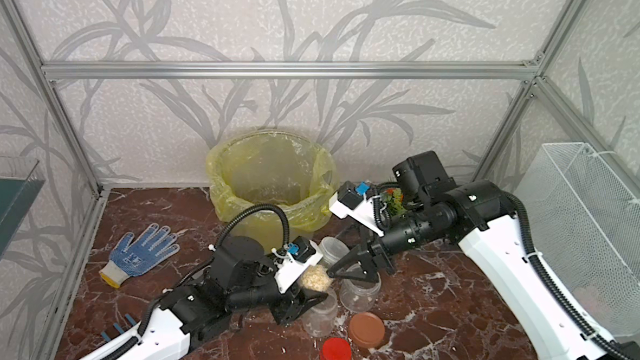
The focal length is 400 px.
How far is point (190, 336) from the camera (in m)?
0.53
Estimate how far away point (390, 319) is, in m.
0.96
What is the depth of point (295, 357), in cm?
89.6
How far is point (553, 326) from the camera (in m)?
0.43
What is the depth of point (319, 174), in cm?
84.6
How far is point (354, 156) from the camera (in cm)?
119.5
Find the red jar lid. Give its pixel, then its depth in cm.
(336, 353), 88.6 cm
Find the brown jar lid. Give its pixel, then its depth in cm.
(366, 330), 92.1 cm
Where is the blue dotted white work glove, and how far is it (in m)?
(130, 258), 1.059 m
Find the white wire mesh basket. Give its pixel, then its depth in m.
(622, 259), 0.624 m
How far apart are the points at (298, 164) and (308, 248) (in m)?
0.40
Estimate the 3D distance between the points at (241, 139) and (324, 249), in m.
0.41
